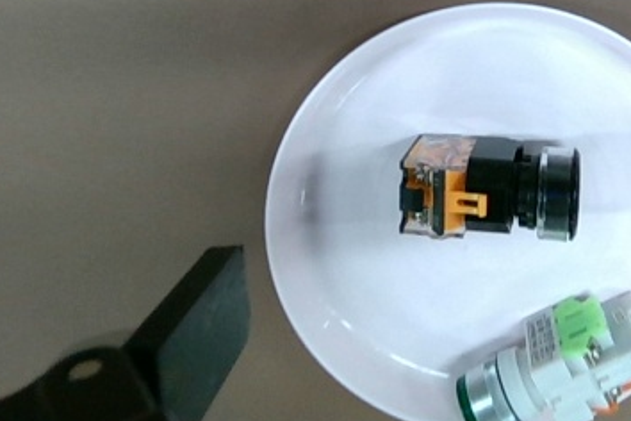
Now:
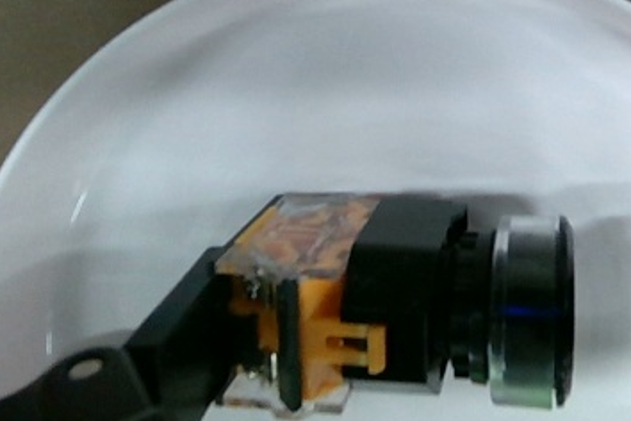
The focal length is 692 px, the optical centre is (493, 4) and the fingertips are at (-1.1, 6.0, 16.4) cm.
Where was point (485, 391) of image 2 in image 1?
[534, 231]
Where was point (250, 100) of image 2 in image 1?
[406, 84]
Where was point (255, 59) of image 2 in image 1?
[409, 62]
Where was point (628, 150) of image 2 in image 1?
[612, 109]
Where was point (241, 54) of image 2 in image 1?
[401, 60]
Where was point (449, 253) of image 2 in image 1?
[517, 163]
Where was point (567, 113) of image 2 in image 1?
[578, 90]
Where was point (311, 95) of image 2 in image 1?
[439, 81]
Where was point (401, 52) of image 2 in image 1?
[489, 57]
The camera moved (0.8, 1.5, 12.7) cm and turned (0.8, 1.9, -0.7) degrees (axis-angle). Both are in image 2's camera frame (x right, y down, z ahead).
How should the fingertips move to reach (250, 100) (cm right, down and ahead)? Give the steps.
Same point in image 1: (406, 84)
Lens distortion: small
With the camera's turn undone = (406, 84) rotated by (-0.8, -1.9, 0.7) degrees = (381, 93)
Shift in x = 381 - 250 = 131 px
Pixels from centre = 381 - 493 = -112 px
Depth = (focal length * move right - pixels from centre * move ahead) / shift = (692 * 0.8 - (-112) * 12.7) / 131 = (553.6 - (-1422.4)) / 131 = 1976 / 131 = 15.1 cm
Right of the camera = (x - centre x) * depth / focal length = (250 - 493) * 15.1 / 692 = -5.3 cm
Down from the camera = (y - centre y) * depth / focal length = (100 - 4) * 15.1 / 692 = 2.1 cm
From the fingertips = (right, down, depth) - fingertips = (-5.3, 2.1, 15.1) - (-1.1, 6.0, 16.4) = (-4.2, -3.9, -1.3) cm
Is that point where the fingertips would close? no
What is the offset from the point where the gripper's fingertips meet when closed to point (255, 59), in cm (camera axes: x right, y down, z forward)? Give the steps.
Same point in image 1: (409, 62)
Lens distortion: small
With the camera's turn undone = (409, 62) rotated by (-0.8, -1.9, 0.7) degrees = (385, 71)
Shift in x = 385 - 255 = 130 px
Pixels from centre = 385 - 493 = -108 px
Depth = (focal length * move right - pixels from centre * move ahead) / shift = (692 * 0.8 - (-108) * 12.7) / 130 = (553.6 - (-1371.6)) / 130 = 1925.2 / 130 = 14.8 cm
Right of the camera = (x - centre x) * depth / focal length = (255 - 493) * 14.8 / 692 = -5.1 cm
Down from the camera = (y - centre y) * depth / focal length = (59 - 4) * 14.8 / 692 = 1.2 cm
From the fingertips = (right, down, depth) - fingertips = (-5.1, 1.2, 14.8) - (-1.1, 6.0, 16.4) = (-4.0, -4.8, -1.6) cm
Is that point where the fingertips would close? no
